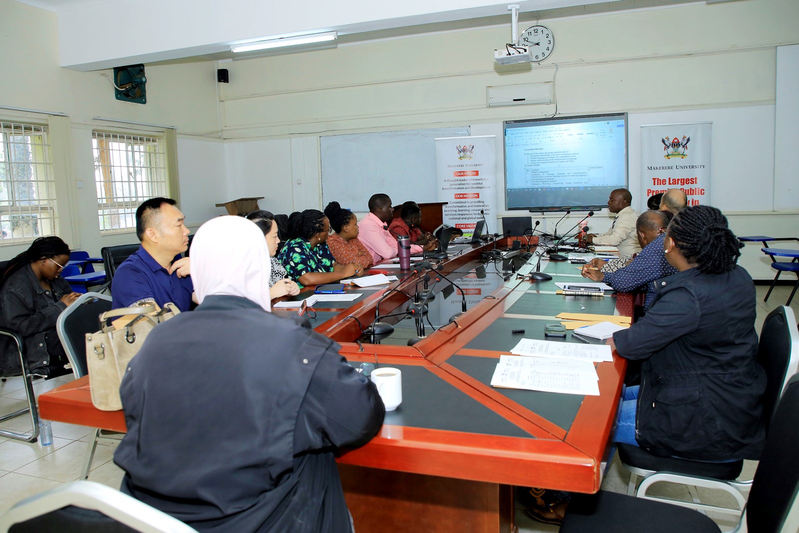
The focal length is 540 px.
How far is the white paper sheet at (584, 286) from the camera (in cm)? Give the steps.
Edges: (554, 284), (612, 288)
Real size ≈ 33.4 cm
Size in the image = √((612 − 554)² + (288 − 284)²) = 58 px
Distance = focal length × real size ÷ size in the image = 540 × 33.4 ÷ 58 = 311.0 cm
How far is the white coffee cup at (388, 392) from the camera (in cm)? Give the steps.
Edges: (386, 367), (386, 411)
Real size ≈ 11.3 cm
Size in the image = 411 − 367 = 44 px
Distance = focal length × real size ÷ size in the image = 540 × 11.3 ÷ 44 = 138.7 cm
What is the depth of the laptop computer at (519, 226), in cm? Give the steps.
Edges: (502, 226), (532, 226)
Real size ≈ 35.2 cm
Size in the image = 532 − 502 = 30 px
Distance = focal length × real size ÷ size in the image = 540 × 35.2 ÷ 30 = 633.6 cm
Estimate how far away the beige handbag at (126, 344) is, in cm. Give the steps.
Edges: (169, 303), (103, 411)
Real size ≈ 32.8 cm
Size in the image = √((169 − 103)² + (411 − 303)²) = 127 px
Distance = focal length × real size ÷ size in the image = 540 × 32.8 ÷ 127 = 139.5 cm
